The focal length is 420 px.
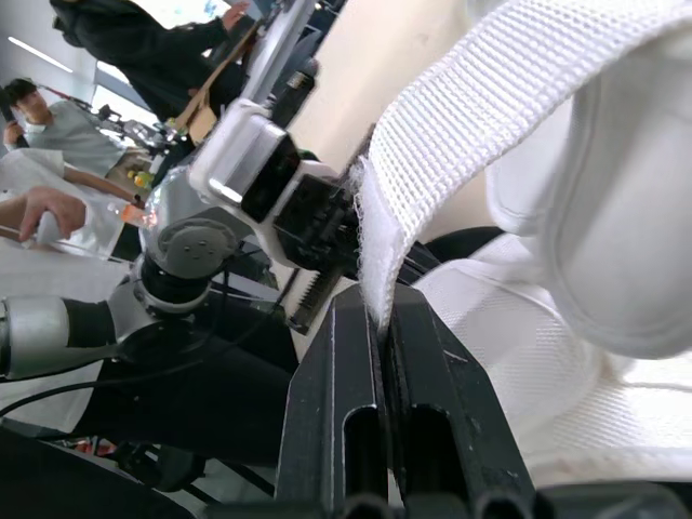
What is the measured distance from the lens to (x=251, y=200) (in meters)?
0.188

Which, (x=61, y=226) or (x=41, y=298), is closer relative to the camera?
(x=41, y=298)

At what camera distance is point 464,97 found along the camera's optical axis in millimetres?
72

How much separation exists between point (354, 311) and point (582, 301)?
59mm

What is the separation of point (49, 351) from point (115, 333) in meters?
0.046

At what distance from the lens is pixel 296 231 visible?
0.690ft

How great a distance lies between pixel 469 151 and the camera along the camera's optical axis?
2.65 inches

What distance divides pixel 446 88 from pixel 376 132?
0.048ft

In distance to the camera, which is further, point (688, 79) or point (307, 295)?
point (307, 295)

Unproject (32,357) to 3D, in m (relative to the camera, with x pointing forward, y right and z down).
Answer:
(0.304, -0.233, 0.069)

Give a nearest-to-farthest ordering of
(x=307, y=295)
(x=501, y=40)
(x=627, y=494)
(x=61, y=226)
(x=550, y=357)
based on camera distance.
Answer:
1. (x=627, y=494)
2. (x=501, y=40)
3. (x=550, y=357)
4. (x=307, y=295)
5. (x=61, y=226)

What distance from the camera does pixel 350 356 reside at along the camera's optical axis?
67mm

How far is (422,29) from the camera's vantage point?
15.09 inches

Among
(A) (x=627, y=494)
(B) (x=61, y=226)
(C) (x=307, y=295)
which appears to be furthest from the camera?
(B) (x=61, y=226)

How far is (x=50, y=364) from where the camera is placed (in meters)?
0.316

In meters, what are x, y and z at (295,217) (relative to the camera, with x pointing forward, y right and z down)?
(0.208, -0.026, -0.023)

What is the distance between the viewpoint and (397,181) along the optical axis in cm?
7.4

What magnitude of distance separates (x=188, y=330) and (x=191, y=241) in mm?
125

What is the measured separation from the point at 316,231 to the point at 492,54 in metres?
0.147

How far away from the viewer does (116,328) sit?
33.9 centimetres

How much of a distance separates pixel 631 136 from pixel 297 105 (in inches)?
5.92

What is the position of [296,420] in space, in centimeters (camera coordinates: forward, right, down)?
(6.2, -0.8, 2.3)
